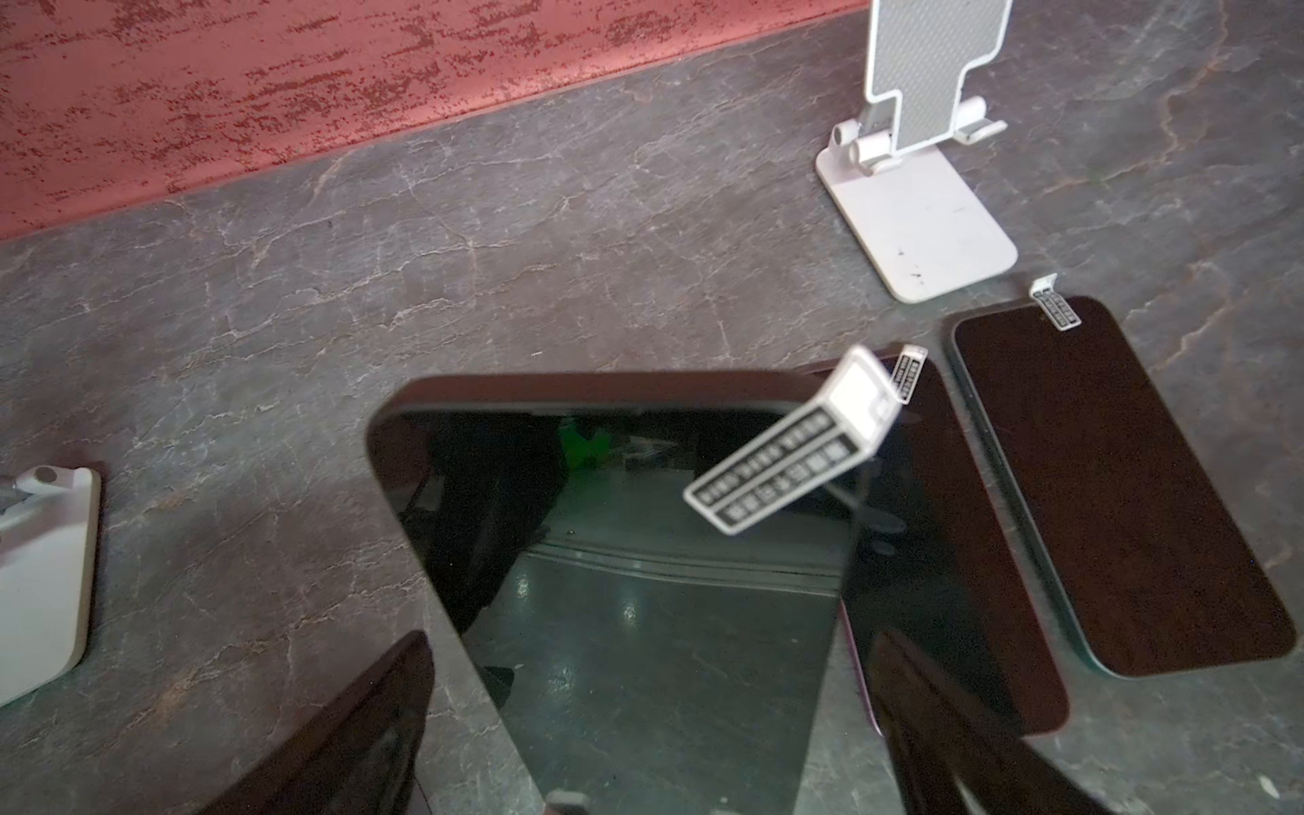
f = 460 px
Question: To help a person at the camera spot the white printed tag at pixel (826, 437), should I tell them it's right or left of the phone at pixel (1156, 581)?
Answer: left

Question: Which edge of the photo, left or right, is the phone at pixel (1156, 581) nearer to?
Answer: right

Question: Starting at the camera, which would the arm touch after the longer straight move, the phone at pixel (1156, 581) or the white printed tag at pixel (826, 437)?
Answer: the phone

